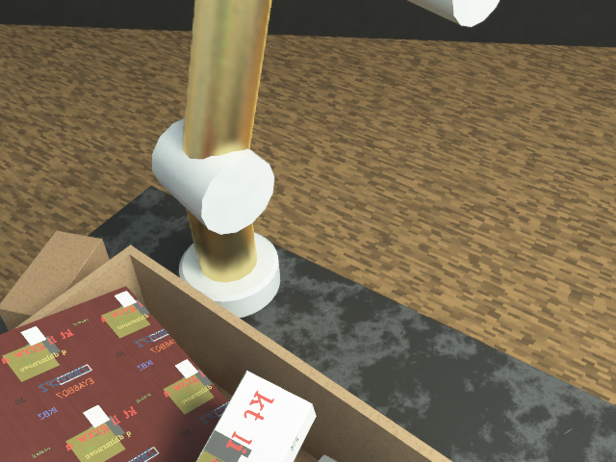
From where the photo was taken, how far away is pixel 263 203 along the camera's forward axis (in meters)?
0.641

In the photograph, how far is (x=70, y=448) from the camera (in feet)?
1.514

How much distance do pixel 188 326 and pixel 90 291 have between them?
8.7 centimetres

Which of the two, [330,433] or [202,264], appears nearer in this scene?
[330,433]

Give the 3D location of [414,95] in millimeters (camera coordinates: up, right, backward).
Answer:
(504, 396, -2646)

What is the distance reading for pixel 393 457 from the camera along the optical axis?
49.5 cm

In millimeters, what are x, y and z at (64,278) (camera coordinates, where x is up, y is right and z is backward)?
(-44, -226, -660)

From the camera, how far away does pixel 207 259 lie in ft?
2.231

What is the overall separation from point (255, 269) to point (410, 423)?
21.2cm

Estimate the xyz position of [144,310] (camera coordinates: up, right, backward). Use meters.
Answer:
(-0.064, -0.131, -0.572)

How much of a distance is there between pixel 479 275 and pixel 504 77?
3.438ft

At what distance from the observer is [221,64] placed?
55.4 cm

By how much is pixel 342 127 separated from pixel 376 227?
52.7 centimetres

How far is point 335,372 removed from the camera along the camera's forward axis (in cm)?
65.7

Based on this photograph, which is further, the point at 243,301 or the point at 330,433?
the point at 243,301

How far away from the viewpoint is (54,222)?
222.8 centimetres

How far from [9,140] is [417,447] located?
7.983 feet

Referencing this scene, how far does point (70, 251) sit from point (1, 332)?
115 mm

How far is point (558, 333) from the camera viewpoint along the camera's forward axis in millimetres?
1829

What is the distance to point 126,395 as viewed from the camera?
0.506m
